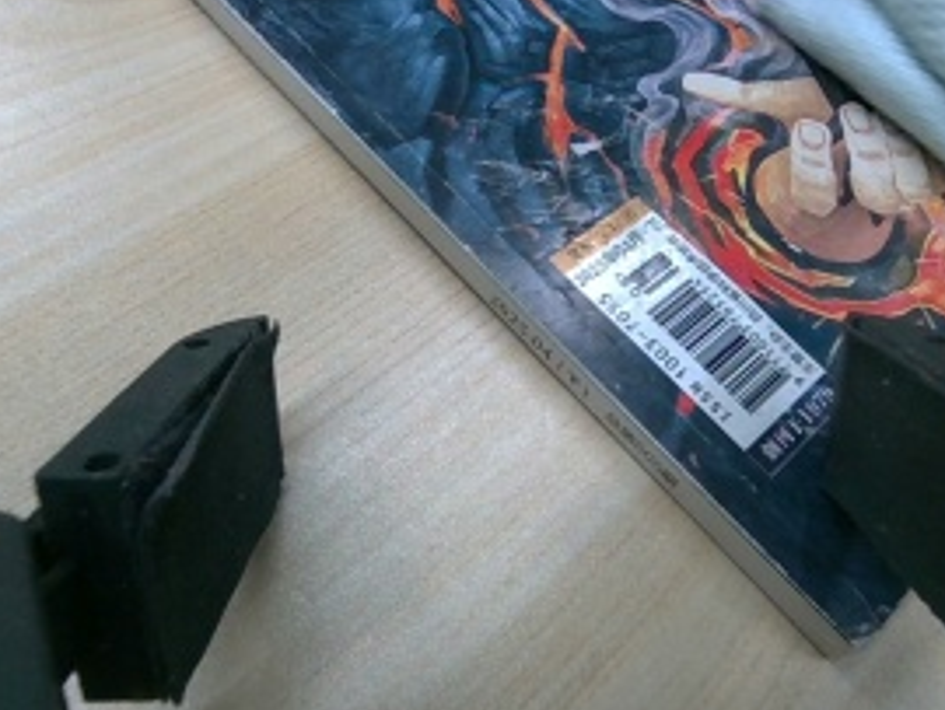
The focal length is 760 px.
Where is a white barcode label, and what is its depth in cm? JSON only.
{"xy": [708, 334], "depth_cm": 11.3}
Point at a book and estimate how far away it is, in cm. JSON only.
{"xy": [512, 36], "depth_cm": 14.2}
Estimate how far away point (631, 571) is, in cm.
10.2
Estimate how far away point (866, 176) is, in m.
0.132
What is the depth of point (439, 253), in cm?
12.5
